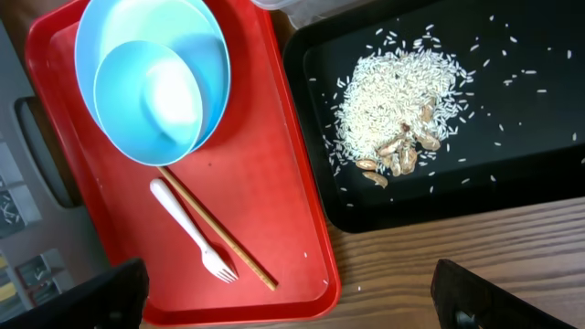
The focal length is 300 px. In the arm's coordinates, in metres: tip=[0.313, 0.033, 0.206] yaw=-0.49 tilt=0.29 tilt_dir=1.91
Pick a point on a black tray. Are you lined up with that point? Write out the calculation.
Black tray: at (537, 169)
Where the gripper would land: (336, 150)
Gap right in the image ≈ 0.176 m
Gap up in the image ≈ -0.009 m
Image right, in the arm's axes = (cos(yaw), sin(yaw)) = (cos(-0.49), sin(-0.49)) = (0.882, -0.471)
Image up, in the arm's axes = (-sin(yaw), cos(yaw)) = (0.471, 0.882)
Move = gap right · image right + gap up · image up = 0.176 · (0.882, -0.471) + (-0.009) · (0.471, 0.882) = (0.151, -0.091) m
New position = tip + move = (0.313, 0.033) + (0.151, -0.091) = (0.464, -0.058) m
Distance to move = √(0.151² + (-0.091)²) = 0.176 m
Lined up (within 0.02 m)? 0.176 ≥ 0.02, so no
